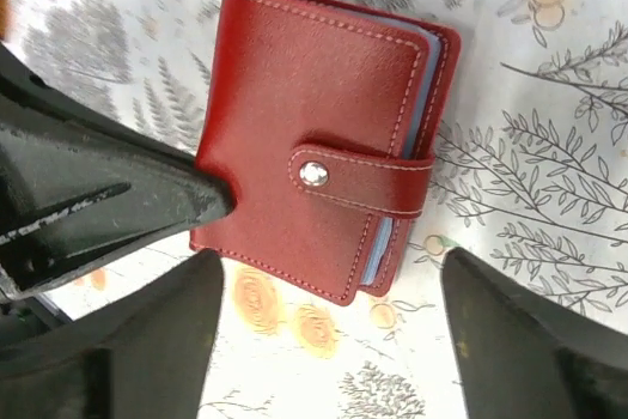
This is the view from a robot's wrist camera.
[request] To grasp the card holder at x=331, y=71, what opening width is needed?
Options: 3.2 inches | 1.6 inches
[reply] 3.2 inches
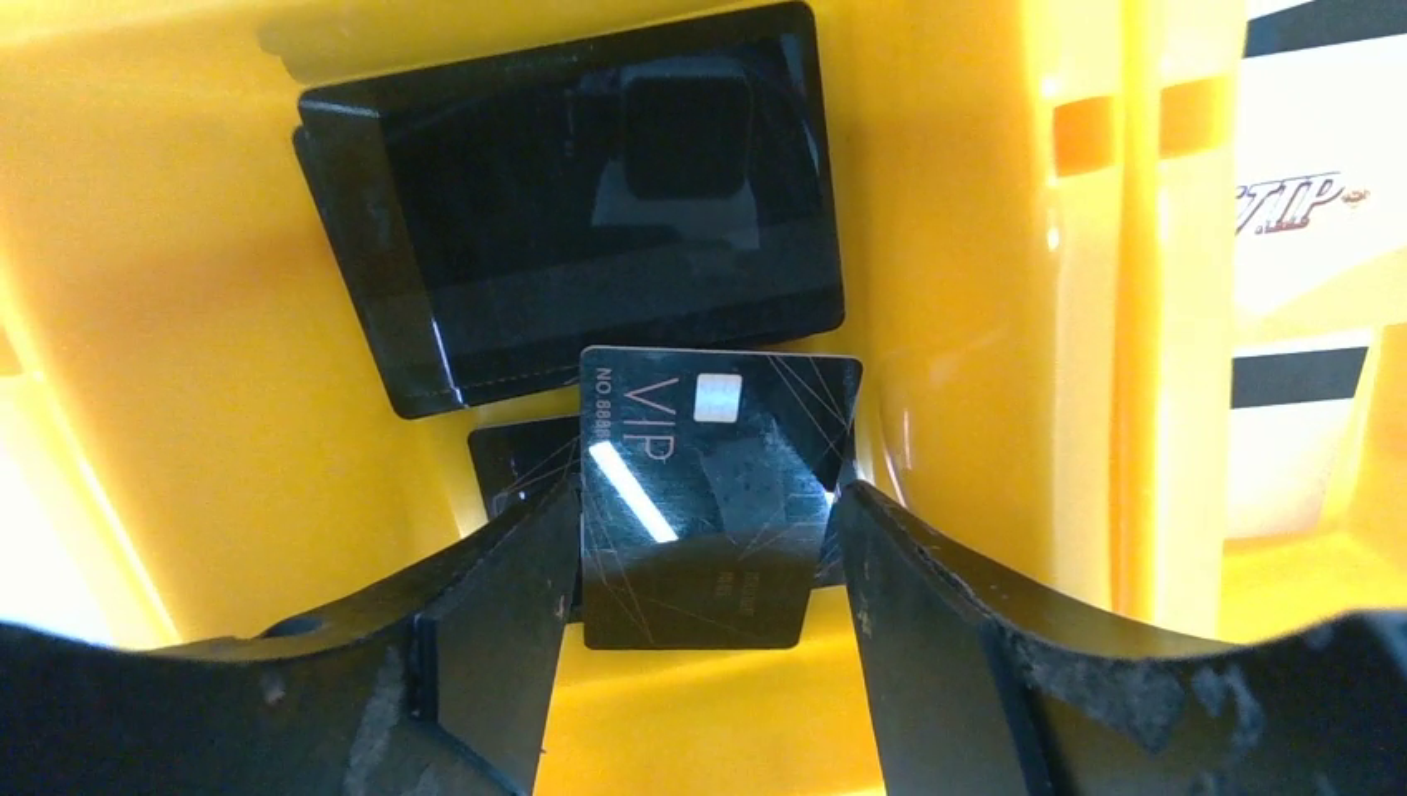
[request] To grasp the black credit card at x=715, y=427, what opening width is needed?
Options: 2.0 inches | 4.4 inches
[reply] 2.0 inches
